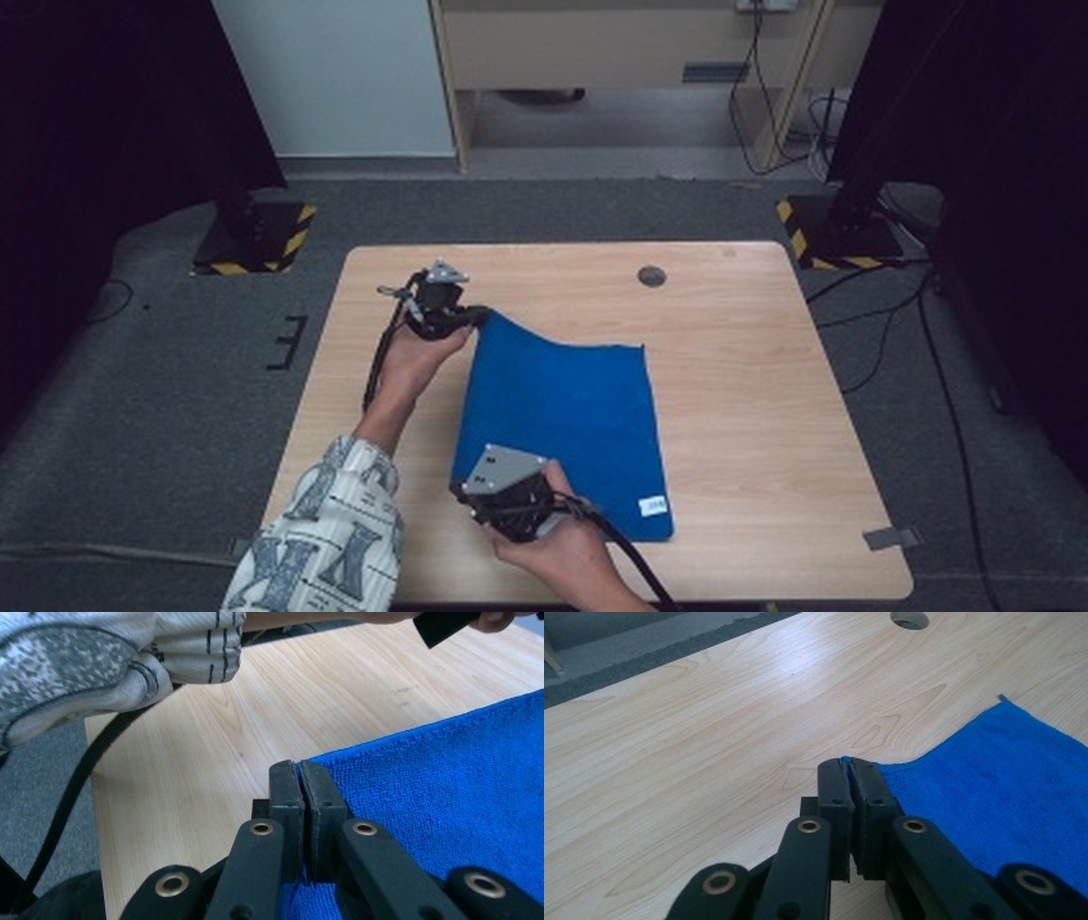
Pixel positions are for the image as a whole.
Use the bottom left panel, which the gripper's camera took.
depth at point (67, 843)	32 inches
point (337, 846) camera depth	3 inches
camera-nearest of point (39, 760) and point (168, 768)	Point (168, 768)
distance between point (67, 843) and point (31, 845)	4 inches
